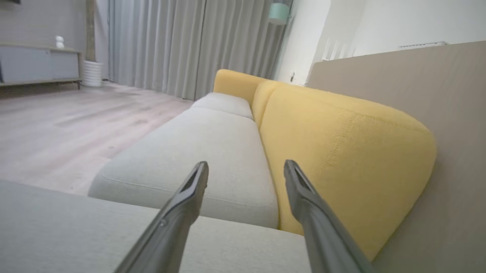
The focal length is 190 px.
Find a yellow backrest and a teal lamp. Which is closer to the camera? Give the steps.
Yellow backrest: at (360, 147), depth ≈ 42.5 cm
Teal lamp: at (279, 12), depth ≈ 248.6 cm
Depths: 42.5 < 248.6
Closer to the camera: yellow backrest
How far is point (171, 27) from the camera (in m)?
3.015
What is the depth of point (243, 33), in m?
3.048
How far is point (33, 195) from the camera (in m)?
0.344
